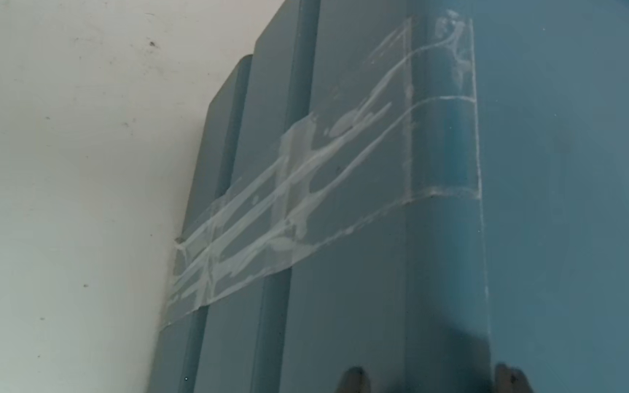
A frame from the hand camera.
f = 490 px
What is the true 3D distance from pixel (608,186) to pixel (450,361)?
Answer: ~105 millimetres
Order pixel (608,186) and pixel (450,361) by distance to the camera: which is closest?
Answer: Pixel (450,361)
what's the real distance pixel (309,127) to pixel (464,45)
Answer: ~59 millimetres
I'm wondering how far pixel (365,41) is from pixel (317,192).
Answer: ~41 millimetres
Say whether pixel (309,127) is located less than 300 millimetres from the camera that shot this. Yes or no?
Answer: Yes
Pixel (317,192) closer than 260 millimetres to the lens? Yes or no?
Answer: Yes
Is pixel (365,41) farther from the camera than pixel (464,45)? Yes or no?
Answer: Yes
